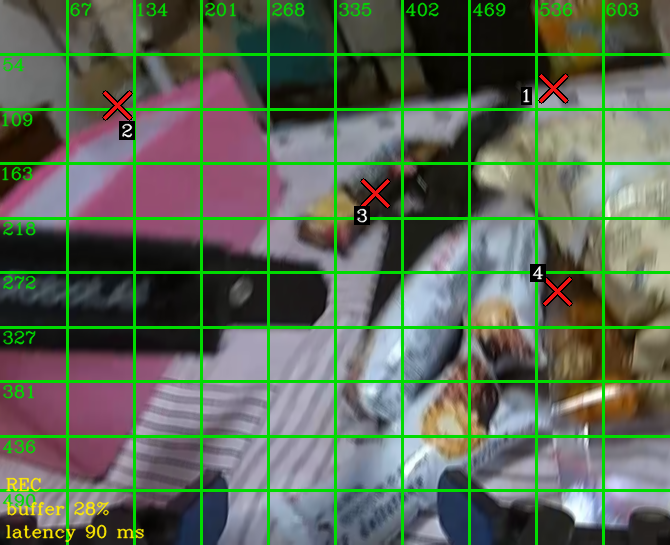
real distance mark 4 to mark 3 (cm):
16.5
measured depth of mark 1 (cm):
42.9
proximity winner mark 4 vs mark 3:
mark 4
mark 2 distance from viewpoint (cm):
171.3
